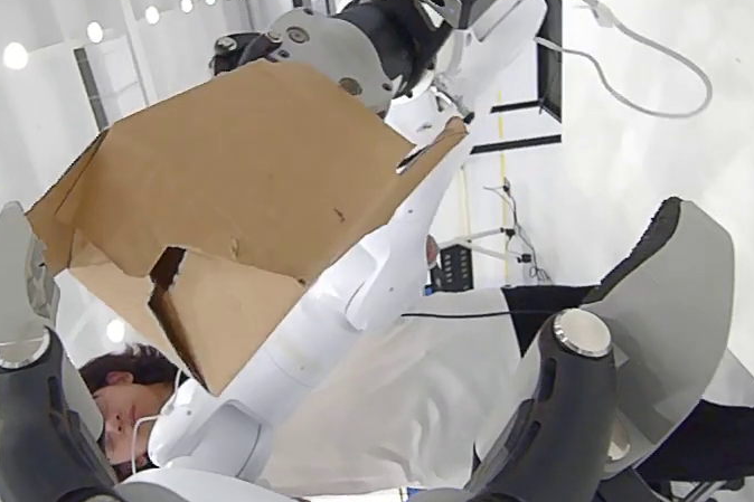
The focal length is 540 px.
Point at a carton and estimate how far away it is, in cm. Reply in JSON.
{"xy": [199, 215], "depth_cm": 17.6}
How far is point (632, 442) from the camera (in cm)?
8.0
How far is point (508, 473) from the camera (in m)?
0.07
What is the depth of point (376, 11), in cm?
29.5
